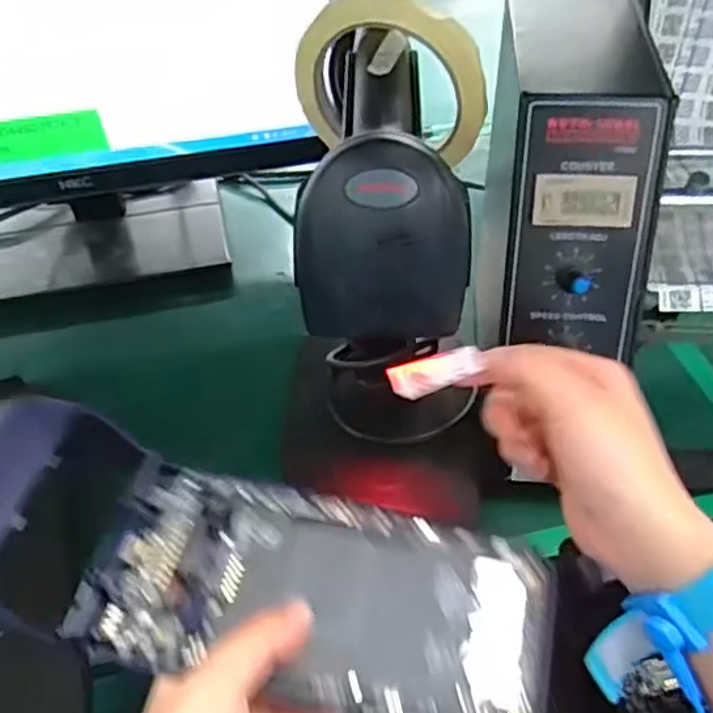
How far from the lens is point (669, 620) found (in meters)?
0.282

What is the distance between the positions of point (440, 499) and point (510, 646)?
0.614 ft

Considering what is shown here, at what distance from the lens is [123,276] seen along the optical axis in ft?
2.157

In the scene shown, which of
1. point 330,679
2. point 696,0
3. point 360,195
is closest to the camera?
point 330,679

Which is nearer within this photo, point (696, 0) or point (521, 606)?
point (521, 606)

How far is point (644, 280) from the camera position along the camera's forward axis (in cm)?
37.7

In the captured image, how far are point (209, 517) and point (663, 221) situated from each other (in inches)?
11.21

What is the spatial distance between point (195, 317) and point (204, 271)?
0.105 meters

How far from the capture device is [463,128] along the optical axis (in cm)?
38.2

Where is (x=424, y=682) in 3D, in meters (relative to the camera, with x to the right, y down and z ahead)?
(0.024, 0.115, 0.251)

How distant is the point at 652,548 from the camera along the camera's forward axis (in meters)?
0.286

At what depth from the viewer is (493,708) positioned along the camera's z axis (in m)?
0.247

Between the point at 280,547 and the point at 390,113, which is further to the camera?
the point at 390,113

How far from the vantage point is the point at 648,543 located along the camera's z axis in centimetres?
28.6

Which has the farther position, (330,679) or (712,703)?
(712,703)

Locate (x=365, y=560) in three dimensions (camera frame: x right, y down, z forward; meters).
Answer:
(0.004, 0.079, 0.278)

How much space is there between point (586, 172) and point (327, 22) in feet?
0.473

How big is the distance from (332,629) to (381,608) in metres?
0.020

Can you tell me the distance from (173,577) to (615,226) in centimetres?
26.2

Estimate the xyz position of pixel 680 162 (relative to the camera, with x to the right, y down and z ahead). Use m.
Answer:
(0.184, -0.109, 0.424)

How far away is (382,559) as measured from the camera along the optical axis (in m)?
0.279

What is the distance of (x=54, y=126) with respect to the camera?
1.803ft

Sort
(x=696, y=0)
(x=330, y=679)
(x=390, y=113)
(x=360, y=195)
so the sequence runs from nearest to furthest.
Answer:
(x=330, y=679) → (x=360, y=195) → (x=390, y=113) → (x=696, y=0)
